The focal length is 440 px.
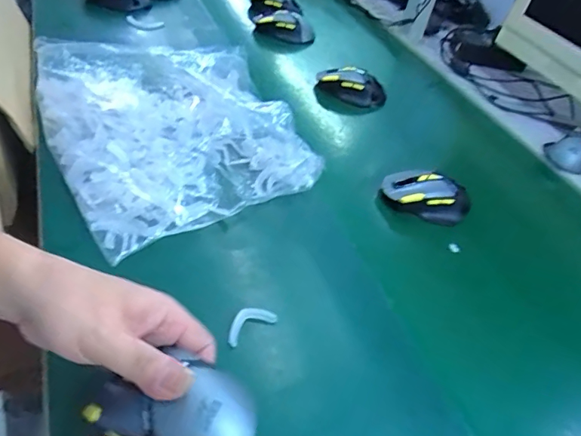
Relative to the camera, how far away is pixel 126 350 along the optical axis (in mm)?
250

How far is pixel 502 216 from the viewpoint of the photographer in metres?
0.64

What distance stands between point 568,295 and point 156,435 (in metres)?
0.49

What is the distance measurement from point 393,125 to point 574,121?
0.31 metres

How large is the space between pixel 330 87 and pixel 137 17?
0.37 meters

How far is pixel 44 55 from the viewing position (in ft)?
1.85

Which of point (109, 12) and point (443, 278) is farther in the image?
point (109, 12)

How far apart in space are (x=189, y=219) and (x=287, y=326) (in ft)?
0.49

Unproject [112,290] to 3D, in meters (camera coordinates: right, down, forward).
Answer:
(-0.115, 0.046, 0.284)

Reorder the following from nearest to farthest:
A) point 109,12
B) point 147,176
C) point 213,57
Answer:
point 147,176, point 213,57, point 109,12

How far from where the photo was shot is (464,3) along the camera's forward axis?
1079 millimetres

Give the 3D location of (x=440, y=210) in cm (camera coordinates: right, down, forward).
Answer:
(18.3, -1.0, 54.2)

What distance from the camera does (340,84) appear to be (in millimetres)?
718

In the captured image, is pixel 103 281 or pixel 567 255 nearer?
pixel 103 281

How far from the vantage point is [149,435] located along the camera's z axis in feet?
0.81

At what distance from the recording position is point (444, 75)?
865mm

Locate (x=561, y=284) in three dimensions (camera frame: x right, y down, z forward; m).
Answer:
(0.323, 0.080, 0.528)

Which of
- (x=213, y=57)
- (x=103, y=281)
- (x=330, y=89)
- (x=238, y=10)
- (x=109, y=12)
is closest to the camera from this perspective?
(x=103, y=281)

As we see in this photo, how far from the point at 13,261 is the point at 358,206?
365mm

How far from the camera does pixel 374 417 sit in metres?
0.40

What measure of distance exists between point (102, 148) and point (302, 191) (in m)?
0.23

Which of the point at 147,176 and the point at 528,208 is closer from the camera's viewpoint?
the point at 147,176

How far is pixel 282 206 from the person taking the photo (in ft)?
1.66
